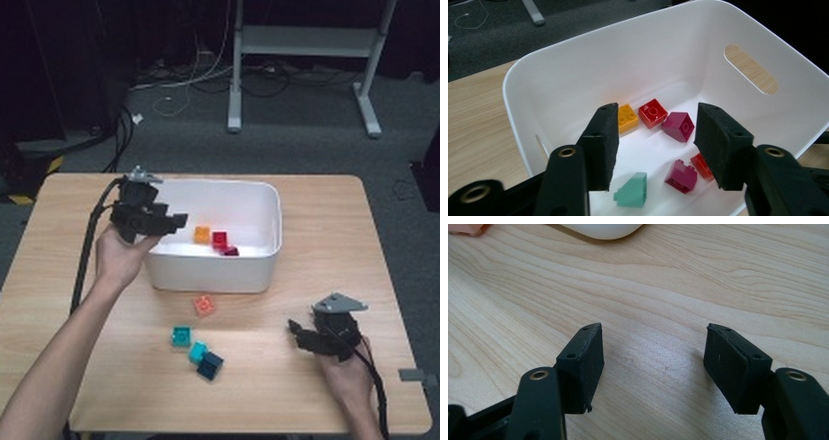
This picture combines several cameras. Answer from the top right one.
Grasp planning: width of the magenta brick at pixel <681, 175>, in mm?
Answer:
36 millimeters
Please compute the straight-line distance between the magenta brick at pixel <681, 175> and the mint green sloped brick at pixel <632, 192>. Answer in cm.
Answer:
6 centimeters
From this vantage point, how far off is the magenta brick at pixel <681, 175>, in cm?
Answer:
24 centimeters
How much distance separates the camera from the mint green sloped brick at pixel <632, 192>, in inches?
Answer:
9 inches
